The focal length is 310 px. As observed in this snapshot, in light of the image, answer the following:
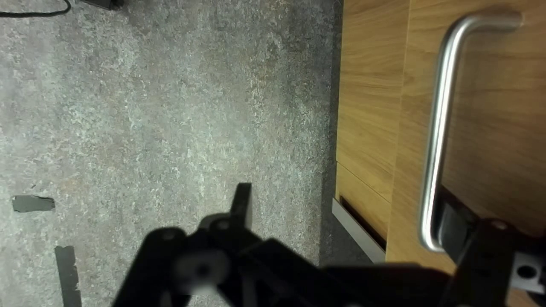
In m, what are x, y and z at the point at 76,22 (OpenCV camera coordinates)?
(-0.459, -0.306, 0.726)

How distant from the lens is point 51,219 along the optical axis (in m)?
0.855

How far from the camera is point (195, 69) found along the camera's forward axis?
821mm

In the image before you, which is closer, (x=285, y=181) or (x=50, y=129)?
(x=50, y=129)

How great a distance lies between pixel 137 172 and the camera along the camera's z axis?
2.837ft

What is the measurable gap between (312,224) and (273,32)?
62.9 cm

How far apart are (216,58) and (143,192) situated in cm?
42.8

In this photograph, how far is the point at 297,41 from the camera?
86.8 centimetres

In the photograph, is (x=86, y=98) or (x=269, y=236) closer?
(x=86, y=98)

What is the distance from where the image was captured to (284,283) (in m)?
0.081

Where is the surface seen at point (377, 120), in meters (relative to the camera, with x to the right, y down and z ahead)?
(0.219, -0.072, 0.662)

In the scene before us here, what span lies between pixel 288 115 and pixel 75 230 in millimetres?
685

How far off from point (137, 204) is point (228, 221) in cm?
86.7

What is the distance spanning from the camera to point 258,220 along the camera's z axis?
1.009 meters

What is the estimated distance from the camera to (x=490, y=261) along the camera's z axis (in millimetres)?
88

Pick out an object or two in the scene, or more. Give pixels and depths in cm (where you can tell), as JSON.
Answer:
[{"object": "steel handle", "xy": [439, 131]}, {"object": "floor", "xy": [192, 106], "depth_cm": 84.9}]

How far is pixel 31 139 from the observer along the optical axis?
30.91 inches
